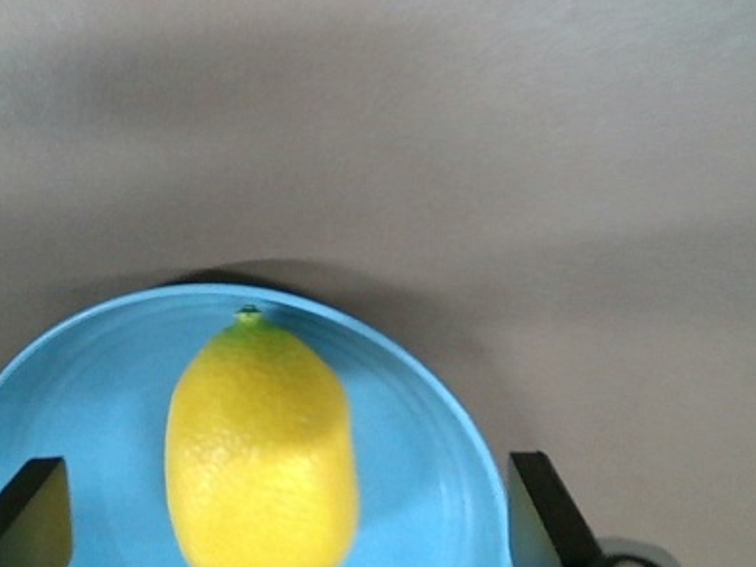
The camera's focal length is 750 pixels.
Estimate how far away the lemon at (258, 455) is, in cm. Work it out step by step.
True span ≈ 5.7 cm
Edges: (166, 455), (353, 455)
Span in pixels = 353 − 166 = 187 px
Distance from the camera = focal length × true span / span in pixels = 750 × 5.7 / 187 = 22.9 cm
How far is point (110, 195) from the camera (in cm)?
26.3
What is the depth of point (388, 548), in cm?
27.8
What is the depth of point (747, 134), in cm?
24.2
